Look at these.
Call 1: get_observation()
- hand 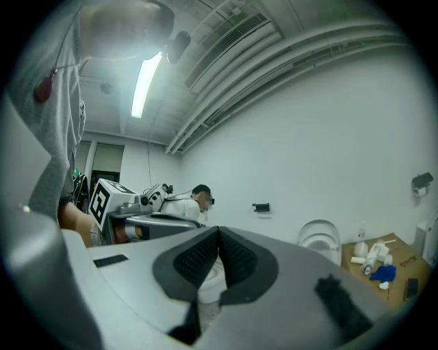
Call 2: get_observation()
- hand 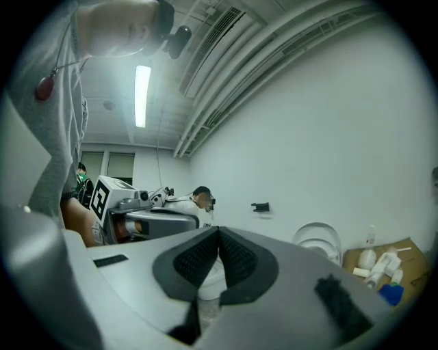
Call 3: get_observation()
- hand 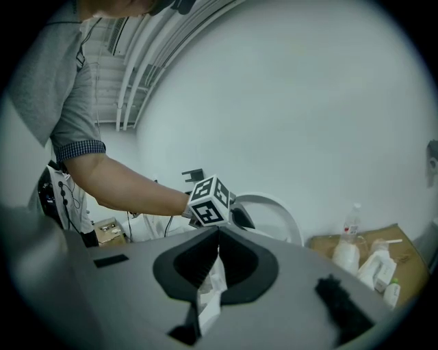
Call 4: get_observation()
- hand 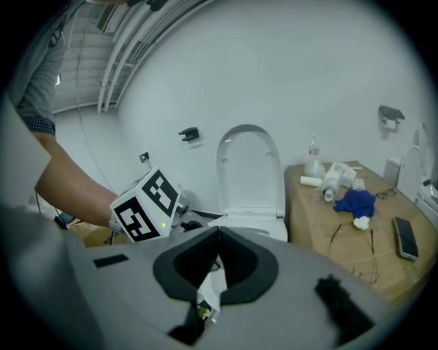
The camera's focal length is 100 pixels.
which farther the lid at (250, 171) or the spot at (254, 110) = The spot at (254, 110).
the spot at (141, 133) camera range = 138.9 cm.
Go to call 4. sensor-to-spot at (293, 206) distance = 42.5 cm.
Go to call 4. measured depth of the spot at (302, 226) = 27.0 cm.
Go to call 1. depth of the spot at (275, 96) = 107.5 cm.
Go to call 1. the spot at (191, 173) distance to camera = 243.8 cm.
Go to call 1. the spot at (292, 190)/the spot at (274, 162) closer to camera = The spot at (292, 190).
